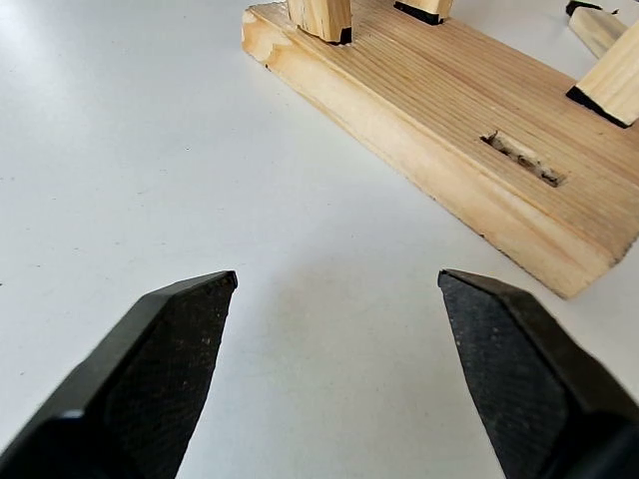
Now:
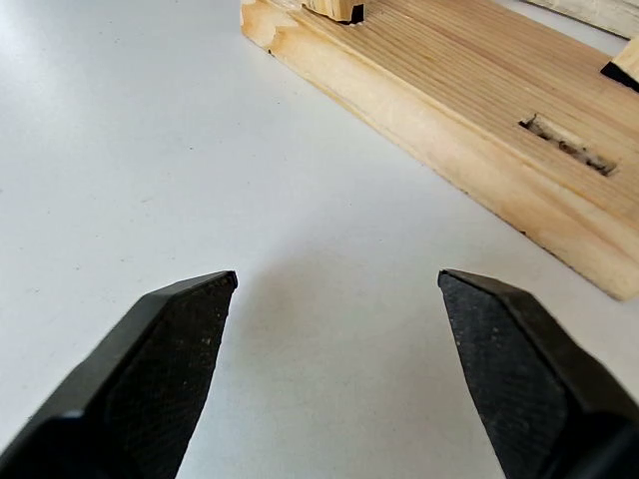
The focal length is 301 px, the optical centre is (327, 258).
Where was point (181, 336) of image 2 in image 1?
on the gripper
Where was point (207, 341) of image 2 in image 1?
on the gripper
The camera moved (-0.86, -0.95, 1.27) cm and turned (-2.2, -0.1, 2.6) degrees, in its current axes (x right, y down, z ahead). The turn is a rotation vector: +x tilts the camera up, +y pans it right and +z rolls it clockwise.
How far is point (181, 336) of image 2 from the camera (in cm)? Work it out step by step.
Match in image 1: it moves with the camera, so can't triangulate
Depth: about 7.0 cm
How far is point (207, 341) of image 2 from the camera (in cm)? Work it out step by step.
Match in image 1: it moves with the camera, so can't triangulate
Depth: about 8.0 cm
